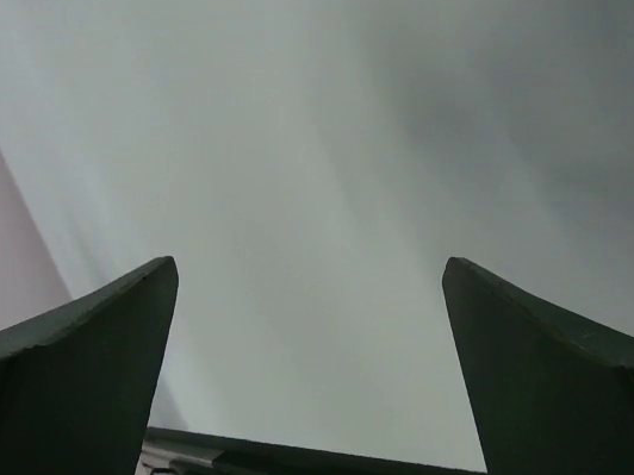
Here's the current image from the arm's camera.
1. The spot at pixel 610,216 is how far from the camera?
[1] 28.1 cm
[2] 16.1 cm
2
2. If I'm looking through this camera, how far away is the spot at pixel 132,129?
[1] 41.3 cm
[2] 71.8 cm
1
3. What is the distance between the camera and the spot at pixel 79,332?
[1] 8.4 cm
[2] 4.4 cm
1
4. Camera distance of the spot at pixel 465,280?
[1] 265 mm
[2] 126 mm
2
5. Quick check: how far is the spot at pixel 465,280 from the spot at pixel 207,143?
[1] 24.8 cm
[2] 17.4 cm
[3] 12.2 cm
1
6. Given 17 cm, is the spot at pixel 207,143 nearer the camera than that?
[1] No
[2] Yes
1
